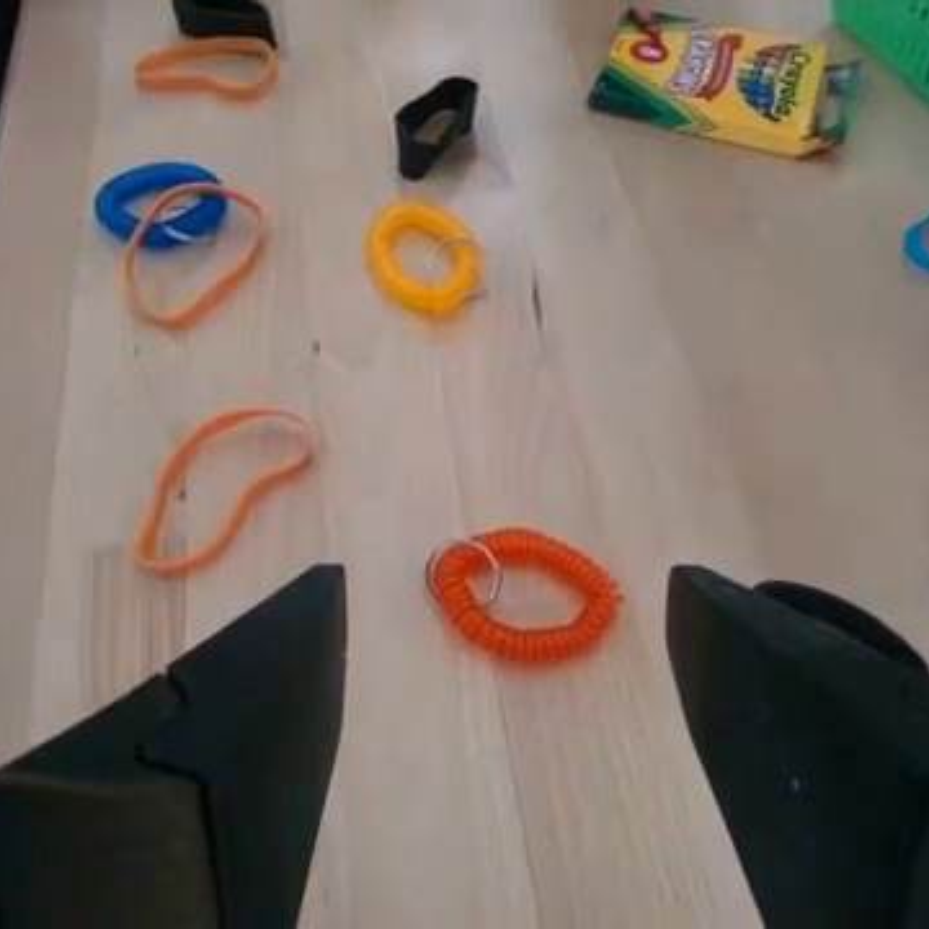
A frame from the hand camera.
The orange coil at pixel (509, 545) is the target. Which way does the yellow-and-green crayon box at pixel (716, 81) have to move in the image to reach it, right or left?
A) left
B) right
A)
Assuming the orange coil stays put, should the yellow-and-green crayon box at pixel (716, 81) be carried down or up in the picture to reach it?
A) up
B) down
B)
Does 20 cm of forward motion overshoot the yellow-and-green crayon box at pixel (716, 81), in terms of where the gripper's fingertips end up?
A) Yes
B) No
B)
